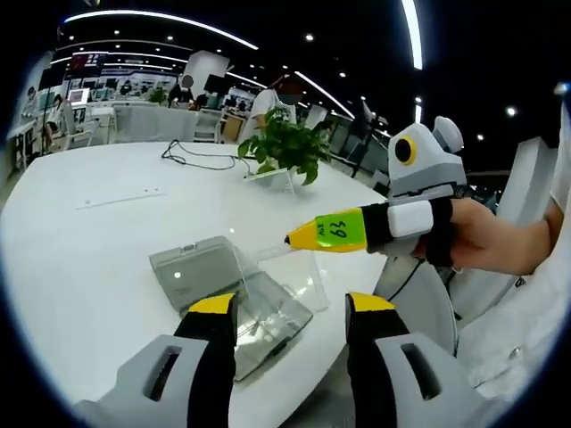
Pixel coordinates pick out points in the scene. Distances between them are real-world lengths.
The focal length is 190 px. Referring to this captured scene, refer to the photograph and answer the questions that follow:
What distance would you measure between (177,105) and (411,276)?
3.93 meters

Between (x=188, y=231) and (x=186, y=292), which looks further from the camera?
(x=188, y=231)

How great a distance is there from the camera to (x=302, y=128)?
644 millimetres

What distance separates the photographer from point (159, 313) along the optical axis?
0.640 ft

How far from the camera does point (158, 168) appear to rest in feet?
1.82

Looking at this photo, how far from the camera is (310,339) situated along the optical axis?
0.840 ft

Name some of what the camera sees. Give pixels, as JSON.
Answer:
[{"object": "thin clear divider", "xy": [302, 272]}]

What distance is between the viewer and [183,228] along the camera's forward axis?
371 mm

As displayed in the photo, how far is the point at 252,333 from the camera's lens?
0.23 meters

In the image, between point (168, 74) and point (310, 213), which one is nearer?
point (310, 213)

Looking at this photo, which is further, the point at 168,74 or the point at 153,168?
the point at 168,74

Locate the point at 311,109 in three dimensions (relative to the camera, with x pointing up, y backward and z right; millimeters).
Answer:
(3061, -4914, 646)

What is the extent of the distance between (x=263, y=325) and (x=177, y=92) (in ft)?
13.07

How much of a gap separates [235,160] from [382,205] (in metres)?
0.94

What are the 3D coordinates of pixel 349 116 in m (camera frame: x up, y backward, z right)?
(2.783, -4.705, 1.707)

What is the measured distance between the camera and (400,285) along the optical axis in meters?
0.35

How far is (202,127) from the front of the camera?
2.53 metres

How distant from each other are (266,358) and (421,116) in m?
5.01
